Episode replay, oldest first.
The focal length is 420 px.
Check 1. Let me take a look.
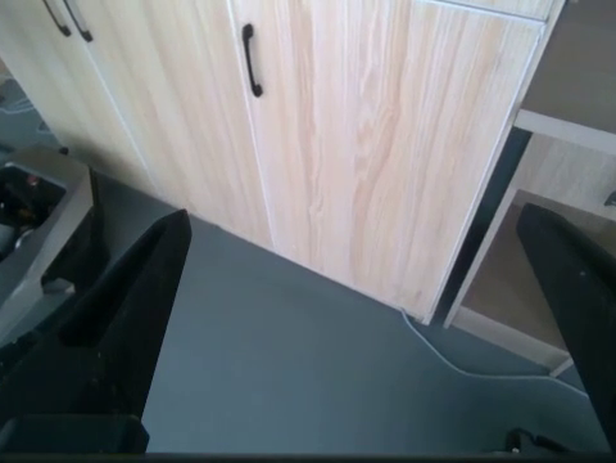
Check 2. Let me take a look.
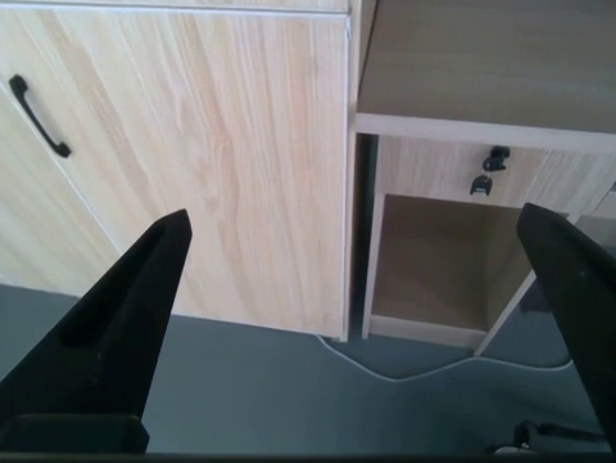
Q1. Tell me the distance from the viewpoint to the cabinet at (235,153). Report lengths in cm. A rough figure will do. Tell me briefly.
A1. Estimated at 57 cm.

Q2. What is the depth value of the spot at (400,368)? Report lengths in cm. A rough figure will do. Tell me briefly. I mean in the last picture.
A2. Close to 101 cm.

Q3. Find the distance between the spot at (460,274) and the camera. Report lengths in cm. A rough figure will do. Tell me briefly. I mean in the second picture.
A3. It's about 102 cm away.

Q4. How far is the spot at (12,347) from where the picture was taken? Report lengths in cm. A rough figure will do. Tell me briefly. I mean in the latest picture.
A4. Close to 105 cm.

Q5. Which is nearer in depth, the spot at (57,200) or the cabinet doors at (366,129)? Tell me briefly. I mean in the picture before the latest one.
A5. Going with the cabinet doors at (366,129).

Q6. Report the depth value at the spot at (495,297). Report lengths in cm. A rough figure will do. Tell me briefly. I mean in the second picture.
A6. I'd estimate 90 cm.

